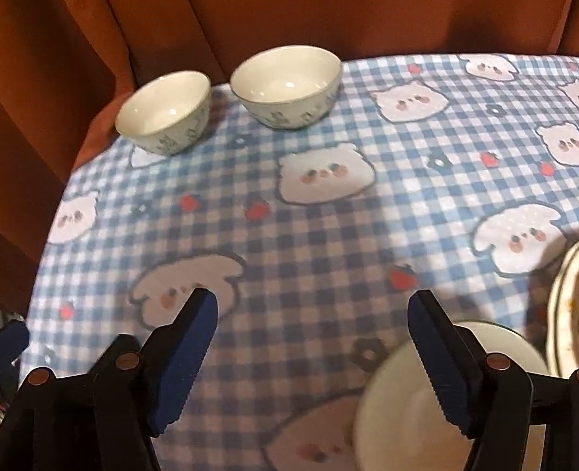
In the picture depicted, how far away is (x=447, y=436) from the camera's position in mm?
149

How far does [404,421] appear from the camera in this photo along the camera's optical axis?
0.154 metres

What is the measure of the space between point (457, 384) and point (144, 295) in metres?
0.291

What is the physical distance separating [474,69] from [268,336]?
1.526 ft

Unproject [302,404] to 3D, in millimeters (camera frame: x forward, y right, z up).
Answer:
(227, 8, -129)

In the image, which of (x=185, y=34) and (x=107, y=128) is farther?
(x=107, y=128)

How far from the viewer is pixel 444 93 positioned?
377mm

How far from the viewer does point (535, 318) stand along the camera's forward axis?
22.0 cm

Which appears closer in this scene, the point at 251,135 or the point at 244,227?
the point at 244,227

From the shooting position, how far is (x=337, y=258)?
0.285 metres

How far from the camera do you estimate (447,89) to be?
38.1 cm

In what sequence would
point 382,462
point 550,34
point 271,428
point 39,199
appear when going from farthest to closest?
point 39,199, point 550,34, point 271,428, point 382,462

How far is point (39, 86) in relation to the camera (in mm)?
359

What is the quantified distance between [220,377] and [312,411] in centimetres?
7.8

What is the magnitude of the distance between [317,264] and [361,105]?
0.222m

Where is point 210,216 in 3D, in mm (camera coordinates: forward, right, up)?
(330, -81, 18)

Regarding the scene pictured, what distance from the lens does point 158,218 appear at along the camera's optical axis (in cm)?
34.1

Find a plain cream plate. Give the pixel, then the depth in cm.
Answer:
[399,426], 15.3 cm
